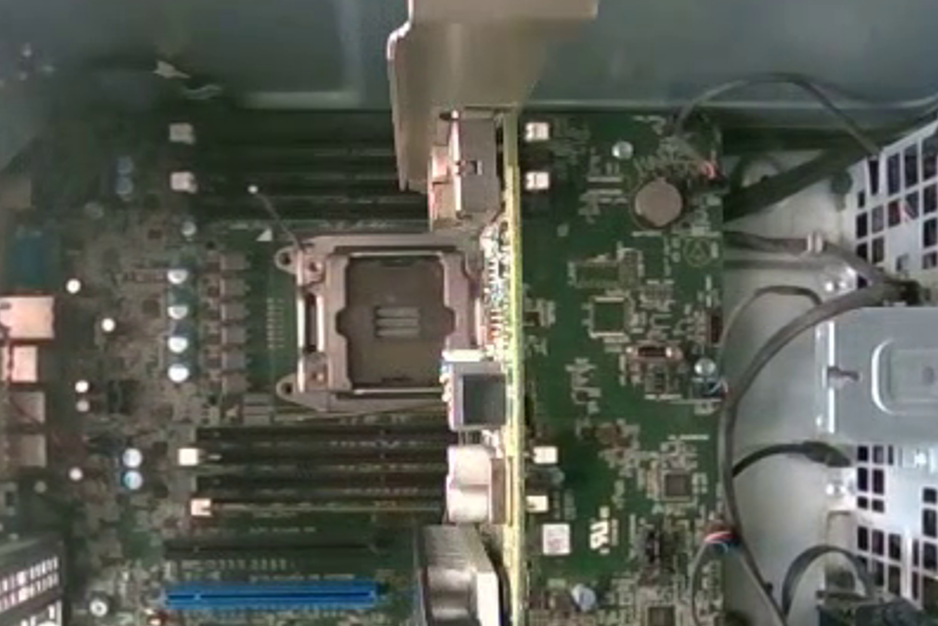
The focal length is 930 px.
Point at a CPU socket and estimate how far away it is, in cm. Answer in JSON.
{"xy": [383, 296], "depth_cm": 39.8}
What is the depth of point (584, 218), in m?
0.404
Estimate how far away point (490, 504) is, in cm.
15.4
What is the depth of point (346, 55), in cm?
34.5
